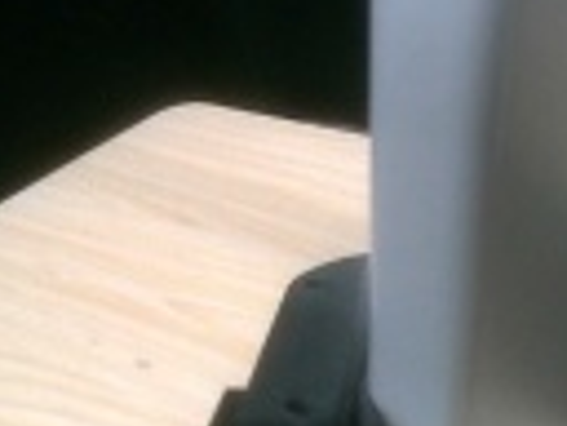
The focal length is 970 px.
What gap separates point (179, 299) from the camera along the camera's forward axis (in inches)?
17.78

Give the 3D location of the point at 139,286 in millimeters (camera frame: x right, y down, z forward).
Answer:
(-65, 35, 468)

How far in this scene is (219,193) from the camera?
0.533m

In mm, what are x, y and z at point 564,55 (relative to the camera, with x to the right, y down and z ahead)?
(16, -9, 55)

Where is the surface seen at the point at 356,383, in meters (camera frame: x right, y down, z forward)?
(0.006, 0.014, 0.079)

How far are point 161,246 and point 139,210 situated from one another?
4.4cm

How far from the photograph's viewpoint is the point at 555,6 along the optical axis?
52mm

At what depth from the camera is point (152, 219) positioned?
1.712ft

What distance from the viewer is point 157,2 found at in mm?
1088

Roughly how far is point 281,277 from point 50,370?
107 mm

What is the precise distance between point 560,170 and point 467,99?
1.2 centimetres

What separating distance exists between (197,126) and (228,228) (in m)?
0.129

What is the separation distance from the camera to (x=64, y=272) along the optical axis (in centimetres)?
49.2

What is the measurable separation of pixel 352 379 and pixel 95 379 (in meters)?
0.350

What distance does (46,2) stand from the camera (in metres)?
0.967

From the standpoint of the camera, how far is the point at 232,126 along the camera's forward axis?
0.600 meters

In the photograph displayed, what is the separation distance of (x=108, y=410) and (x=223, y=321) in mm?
64

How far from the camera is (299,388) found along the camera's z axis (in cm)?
7.8
